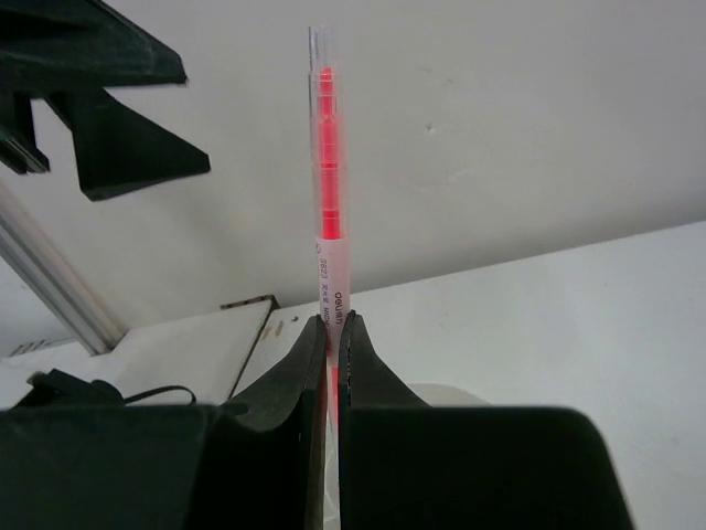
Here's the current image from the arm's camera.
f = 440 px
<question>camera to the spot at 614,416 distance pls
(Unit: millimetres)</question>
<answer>314 mm</answer>
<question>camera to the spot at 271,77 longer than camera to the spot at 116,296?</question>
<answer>no</answer>
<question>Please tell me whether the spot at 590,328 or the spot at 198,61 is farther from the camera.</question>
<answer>the spot at 198,61</answer>
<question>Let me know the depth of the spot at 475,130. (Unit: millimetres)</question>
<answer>461 mm</answer>
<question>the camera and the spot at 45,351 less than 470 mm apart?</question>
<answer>no</answer>
